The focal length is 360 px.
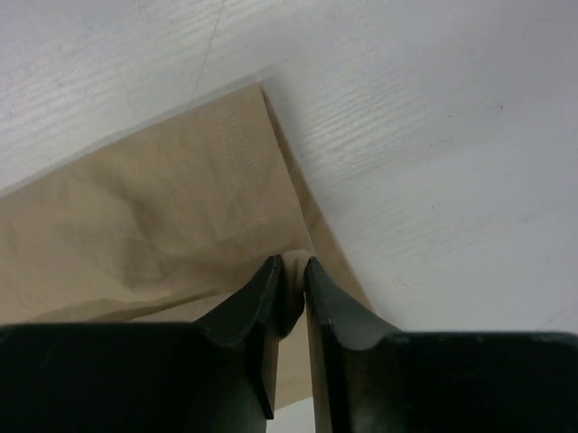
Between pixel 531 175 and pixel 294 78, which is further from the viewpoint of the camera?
pixel 531 175

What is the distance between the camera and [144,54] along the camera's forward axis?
150 millimetres

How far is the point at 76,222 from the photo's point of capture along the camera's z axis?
17.2 cm

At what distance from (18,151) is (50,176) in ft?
0.06

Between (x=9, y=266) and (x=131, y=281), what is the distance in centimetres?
6.0

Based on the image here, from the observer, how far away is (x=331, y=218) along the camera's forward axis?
0.19 meters

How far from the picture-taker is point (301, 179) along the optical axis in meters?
0.18

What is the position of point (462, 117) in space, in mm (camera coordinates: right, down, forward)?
(82, -51, 174)

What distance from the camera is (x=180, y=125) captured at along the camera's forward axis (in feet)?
0.53

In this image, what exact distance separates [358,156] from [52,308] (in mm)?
182

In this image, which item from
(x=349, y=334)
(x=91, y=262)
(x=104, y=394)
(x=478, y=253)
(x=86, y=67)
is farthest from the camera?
(x=478, y=253)

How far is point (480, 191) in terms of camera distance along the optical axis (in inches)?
7.60

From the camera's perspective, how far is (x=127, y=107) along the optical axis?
6.27 inches

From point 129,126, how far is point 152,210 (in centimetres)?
4.1

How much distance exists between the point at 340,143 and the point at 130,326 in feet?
0.50

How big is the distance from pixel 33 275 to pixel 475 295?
0.26 meters

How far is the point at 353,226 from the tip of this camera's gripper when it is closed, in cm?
6.0

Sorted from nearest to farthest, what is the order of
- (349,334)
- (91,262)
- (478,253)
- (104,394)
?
(104,394), (349,334), (91,262), (478,253)

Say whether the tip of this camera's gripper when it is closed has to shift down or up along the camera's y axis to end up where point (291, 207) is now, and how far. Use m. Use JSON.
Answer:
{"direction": "up", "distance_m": 0.025}

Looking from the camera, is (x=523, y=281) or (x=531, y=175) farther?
(x=523, y=281)

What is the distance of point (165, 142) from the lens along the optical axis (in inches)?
6.38

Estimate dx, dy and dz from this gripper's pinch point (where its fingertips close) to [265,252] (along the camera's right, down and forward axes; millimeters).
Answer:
(-15, -2, 38)

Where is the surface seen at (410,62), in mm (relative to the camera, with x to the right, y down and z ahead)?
(52, -72, 160)

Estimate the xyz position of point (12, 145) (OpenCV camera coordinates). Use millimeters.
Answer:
(-131, -35, 162)

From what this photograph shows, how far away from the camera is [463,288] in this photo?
0.22 meters

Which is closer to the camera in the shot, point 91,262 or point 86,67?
point 86,67

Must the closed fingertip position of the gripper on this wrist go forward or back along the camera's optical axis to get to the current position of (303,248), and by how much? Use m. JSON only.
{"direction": "forward", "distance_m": 0.037}
